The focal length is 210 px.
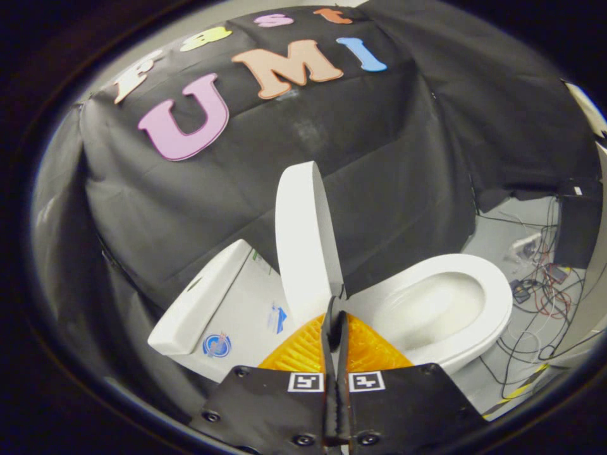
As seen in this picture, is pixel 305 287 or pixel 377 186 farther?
pixel 377 186

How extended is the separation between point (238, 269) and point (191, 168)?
1.362 ft

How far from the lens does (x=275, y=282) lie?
1.595 feet

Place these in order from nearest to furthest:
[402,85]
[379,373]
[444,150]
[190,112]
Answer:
1. [379,373]
2. [190,112]
3. [402,85]
4. [444,150]

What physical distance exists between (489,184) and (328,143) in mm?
1085

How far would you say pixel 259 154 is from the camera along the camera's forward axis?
60.1 centimetres

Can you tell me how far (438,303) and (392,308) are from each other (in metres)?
0.121

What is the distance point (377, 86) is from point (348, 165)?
1.459ft

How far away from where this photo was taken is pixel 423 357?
0.744ft

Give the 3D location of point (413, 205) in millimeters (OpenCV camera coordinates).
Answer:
(440, -110, 753)

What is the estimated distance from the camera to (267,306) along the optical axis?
0.392 metres

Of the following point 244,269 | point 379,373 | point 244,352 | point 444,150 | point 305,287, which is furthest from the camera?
point 444,150

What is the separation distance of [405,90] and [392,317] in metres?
1.029

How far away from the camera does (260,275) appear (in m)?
0.446

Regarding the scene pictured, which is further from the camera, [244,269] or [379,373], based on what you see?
[244,269]

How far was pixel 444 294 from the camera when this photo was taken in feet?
1.318

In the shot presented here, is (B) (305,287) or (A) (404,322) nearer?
(B) (305,287)

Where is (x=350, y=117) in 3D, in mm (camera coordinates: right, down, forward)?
(148, -455, 629)

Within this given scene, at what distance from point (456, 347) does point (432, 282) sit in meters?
0.237

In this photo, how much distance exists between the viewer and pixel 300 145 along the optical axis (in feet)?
2.036

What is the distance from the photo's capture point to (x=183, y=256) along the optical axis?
590 millimetres

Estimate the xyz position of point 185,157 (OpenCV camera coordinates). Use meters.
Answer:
(-0.383, -0.253, 0.543)

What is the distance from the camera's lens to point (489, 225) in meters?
0.830
